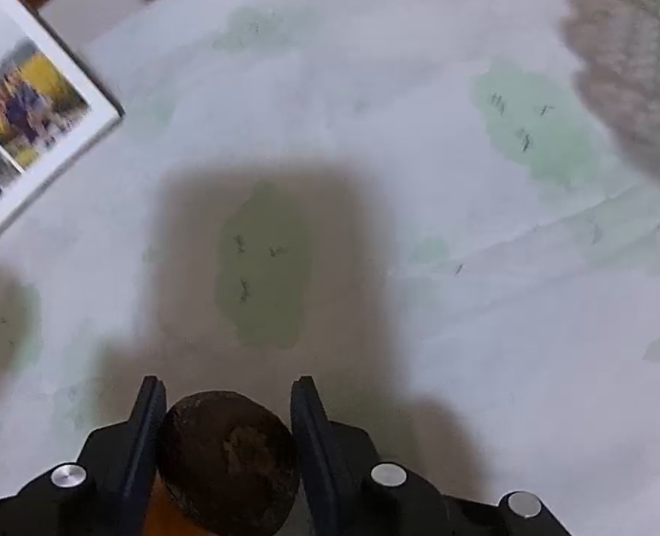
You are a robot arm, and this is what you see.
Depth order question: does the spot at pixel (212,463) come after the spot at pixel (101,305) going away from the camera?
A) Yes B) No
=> B) No
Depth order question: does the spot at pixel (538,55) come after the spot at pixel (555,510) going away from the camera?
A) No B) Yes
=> B) Yes
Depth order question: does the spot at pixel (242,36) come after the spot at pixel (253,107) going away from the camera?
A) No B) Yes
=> B) Yes
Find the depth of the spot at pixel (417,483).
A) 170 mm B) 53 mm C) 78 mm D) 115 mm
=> C) 78 mm
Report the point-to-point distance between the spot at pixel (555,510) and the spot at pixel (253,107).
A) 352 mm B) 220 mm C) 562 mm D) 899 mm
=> B) 220 mm
